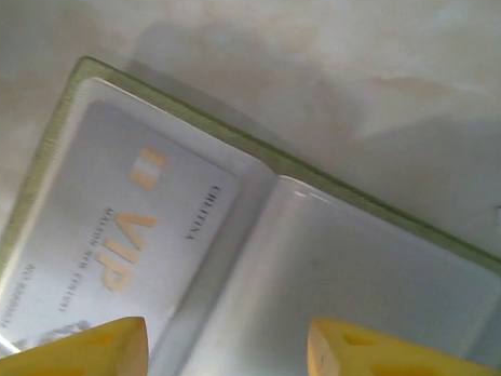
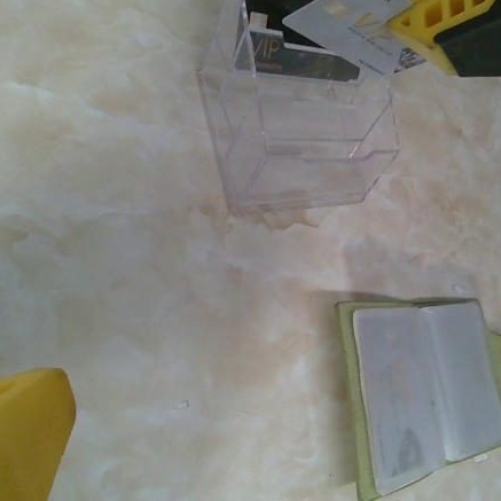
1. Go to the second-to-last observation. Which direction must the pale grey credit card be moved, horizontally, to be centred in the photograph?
Right.
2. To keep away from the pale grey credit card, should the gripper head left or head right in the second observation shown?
Left.
